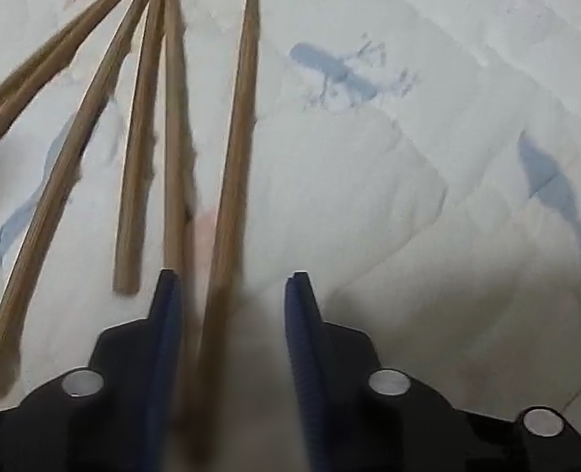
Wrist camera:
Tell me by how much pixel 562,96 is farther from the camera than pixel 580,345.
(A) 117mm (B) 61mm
B
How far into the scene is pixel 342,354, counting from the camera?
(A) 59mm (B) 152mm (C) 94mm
C
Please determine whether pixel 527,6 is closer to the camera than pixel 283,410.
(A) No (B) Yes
A
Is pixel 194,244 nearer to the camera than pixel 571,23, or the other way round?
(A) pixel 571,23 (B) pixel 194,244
B
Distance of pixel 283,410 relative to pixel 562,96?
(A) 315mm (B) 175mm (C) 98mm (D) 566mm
B
